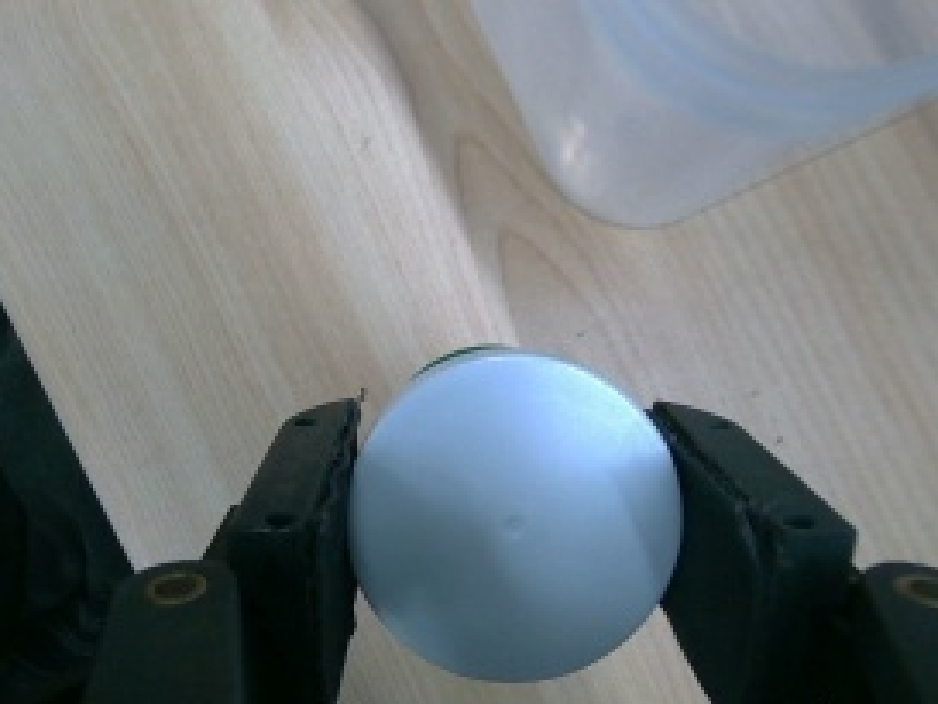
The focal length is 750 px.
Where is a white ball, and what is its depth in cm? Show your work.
Position in the image: (510, 513)
Opposite edges: (352, 516), (682, 516)
Apparent span = 682 - 352 = 330 px
True span: about 3.8 cm
Distance from the camera = focal length * true span / apparent span = 750 * 3.8 / 330 = 8.6 cm
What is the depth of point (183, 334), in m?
0.205
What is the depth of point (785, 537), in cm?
6.9
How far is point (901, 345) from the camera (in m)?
0.202
